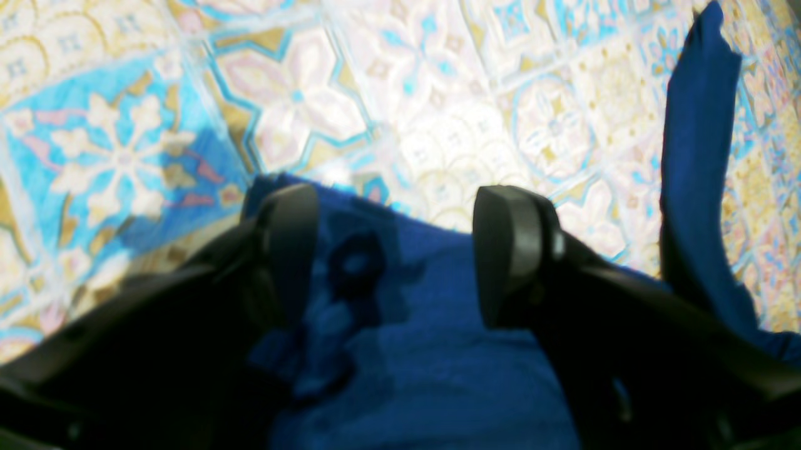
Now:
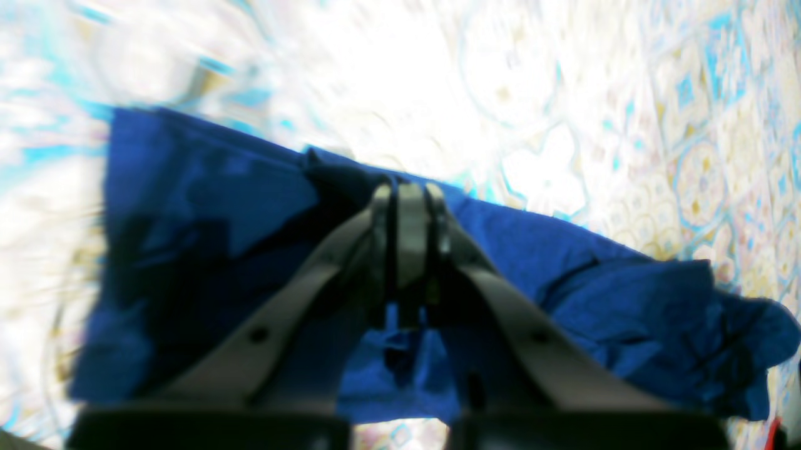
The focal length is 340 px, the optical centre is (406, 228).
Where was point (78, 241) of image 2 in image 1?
hidden
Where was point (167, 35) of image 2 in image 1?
[298, 121]
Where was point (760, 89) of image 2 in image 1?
[762, 140]
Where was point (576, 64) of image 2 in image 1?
[606, 128]
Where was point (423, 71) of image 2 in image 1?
[486, 140]
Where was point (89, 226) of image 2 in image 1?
hidden
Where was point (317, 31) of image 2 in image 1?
[406, 113]
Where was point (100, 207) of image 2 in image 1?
hidden
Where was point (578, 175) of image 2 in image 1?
[617, 221]
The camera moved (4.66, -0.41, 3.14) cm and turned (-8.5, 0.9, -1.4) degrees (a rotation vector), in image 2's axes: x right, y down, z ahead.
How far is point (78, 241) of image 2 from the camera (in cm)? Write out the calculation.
In image 1: hidden, so can't triangulate
Depth by eye ≈ 15.2 cm
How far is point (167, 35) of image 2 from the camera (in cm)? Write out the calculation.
In image 1: (298, 121)
Lens distortion: small
With the camera's turn undone = (298, 121) rotated by (8.5, -0.9, 1.4) degrees = (289, 59)
Parallax in x = 289 - 167 = 122 px
Pixels from centre = 289 - 406 = -117 px
Depth = (focal length * move right - pixels from centre * move ahead) / parallax = (340 * 4.66 - (-117) * 3.14) / 122 = (1584.4 - (-367.38)) / 122 = 1951.78 / 122 = 16.0 cm
